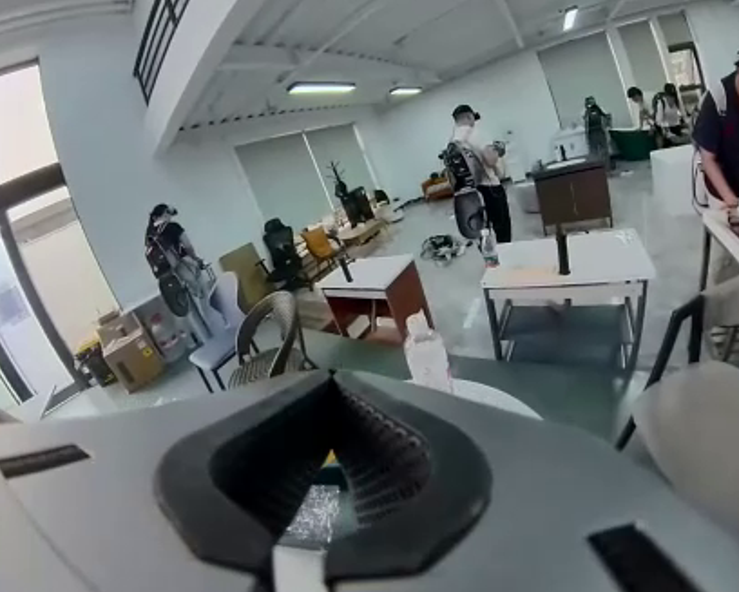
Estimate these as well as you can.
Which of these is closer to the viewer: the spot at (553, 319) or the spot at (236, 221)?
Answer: spot at (553, 319)
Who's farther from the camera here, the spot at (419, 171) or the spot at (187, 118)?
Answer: spot at (419, 171)
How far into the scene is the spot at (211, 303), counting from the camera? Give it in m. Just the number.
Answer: 1.88
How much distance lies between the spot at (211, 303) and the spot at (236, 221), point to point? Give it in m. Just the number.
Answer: 2.39
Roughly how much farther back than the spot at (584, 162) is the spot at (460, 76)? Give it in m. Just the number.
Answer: 1.99
